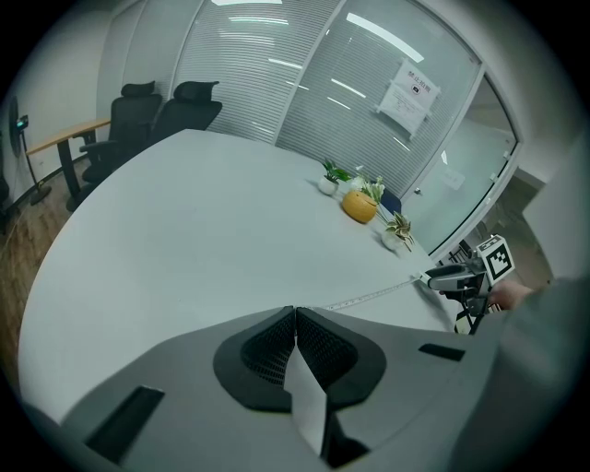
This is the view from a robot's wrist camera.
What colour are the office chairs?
Black
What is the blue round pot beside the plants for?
The round pot is yellow-orange, not blue; its use isn't clear.
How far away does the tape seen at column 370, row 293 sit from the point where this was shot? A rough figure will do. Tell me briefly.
About 19 centimetres.
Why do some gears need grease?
Grease reduces friction and wear where the gear teeth rub together.
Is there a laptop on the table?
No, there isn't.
